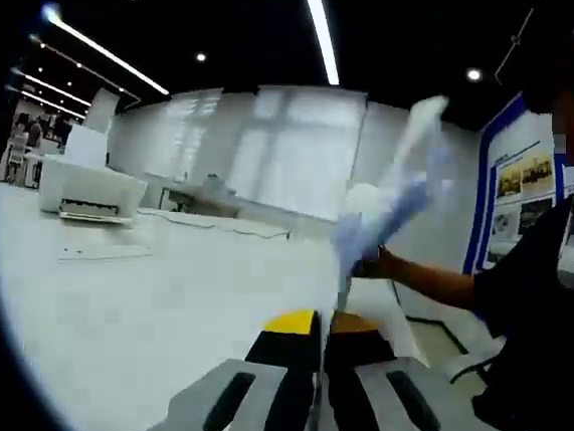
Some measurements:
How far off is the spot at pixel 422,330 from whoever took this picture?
Roughly 5.6 ft from the viewpoint.
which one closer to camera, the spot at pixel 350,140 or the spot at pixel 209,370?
It looks like the spot at pixel 209,370 is nearer.
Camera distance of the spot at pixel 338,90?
Its depth is about 8.3 ft.
